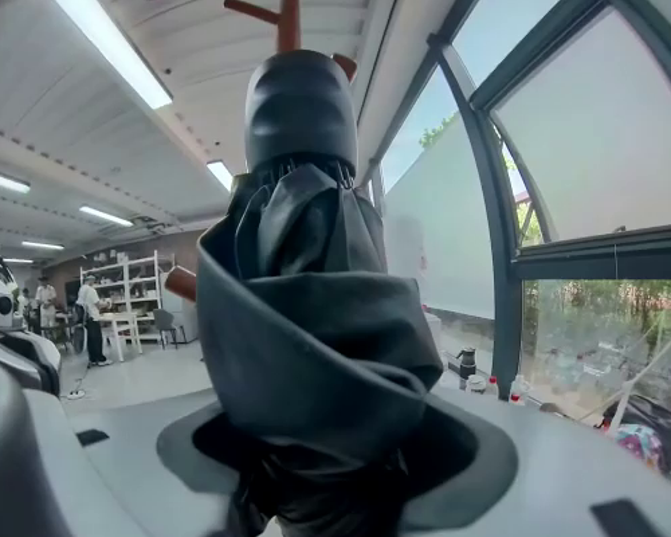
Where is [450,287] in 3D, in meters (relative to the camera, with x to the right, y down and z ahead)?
(0.816, 0.133, 1.326)

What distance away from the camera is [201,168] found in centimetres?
215.6

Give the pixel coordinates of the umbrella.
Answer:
(310, 297)

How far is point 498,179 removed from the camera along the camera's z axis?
74.6 centimetres

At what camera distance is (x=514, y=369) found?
0.701 meters

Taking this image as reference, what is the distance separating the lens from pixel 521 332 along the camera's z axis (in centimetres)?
71.4

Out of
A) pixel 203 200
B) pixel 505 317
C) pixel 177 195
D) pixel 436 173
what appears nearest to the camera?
pixel 505 317

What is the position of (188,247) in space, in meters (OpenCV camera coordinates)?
(-3.195, -0.483, 3.863)

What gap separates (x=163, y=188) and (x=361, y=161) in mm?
3233

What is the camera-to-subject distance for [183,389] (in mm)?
1596

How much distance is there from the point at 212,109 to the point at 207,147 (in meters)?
0.665

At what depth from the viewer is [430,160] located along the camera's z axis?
139.8 cm

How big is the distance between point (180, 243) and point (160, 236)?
62.3cm

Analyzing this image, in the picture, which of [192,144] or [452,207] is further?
[192,144]

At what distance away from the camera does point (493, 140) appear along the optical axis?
29.52 inches

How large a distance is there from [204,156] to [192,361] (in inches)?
110.03

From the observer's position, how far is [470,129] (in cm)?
81.0

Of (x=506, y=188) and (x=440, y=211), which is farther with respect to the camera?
(x=440, y=211)
